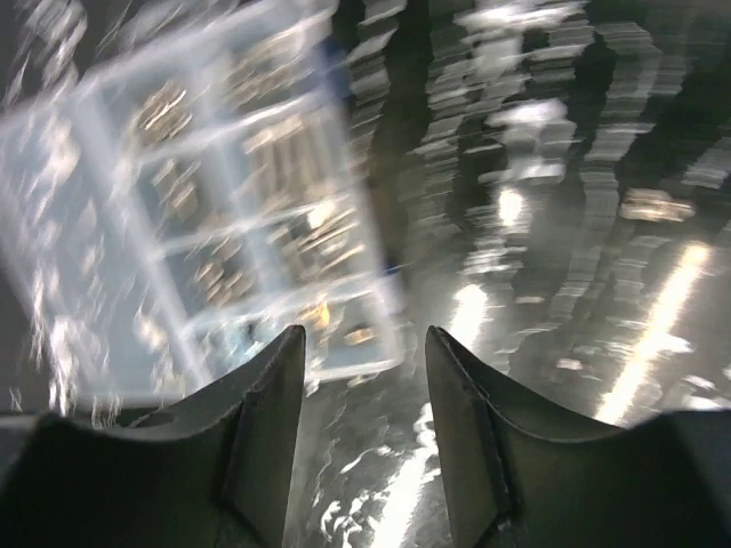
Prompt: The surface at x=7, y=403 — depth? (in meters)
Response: I'd say 0.389 m.

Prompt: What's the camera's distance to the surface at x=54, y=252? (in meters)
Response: It's roughly 0.326 m from the lens.

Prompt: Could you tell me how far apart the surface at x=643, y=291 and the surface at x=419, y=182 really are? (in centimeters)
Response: My estimate is 14.0 cm.

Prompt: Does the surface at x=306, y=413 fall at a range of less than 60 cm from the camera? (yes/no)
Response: Yes.

